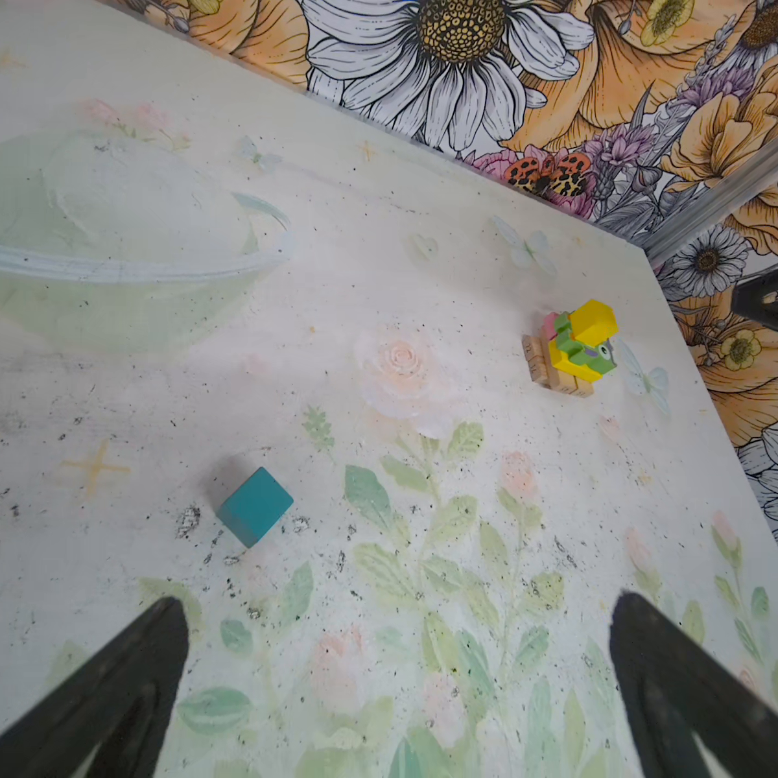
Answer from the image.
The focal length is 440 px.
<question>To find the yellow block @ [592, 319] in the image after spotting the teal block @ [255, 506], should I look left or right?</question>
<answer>right</answer>
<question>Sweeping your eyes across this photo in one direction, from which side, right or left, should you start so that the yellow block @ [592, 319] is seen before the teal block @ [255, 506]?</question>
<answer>right</answer>
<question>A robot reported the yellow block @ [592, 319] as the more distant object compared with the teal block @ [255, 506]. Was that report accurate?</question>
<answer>yes</answer>
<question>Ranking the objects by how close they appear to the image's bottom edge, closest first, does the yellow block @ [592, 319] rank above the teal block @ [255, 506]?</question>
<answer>no</answer>
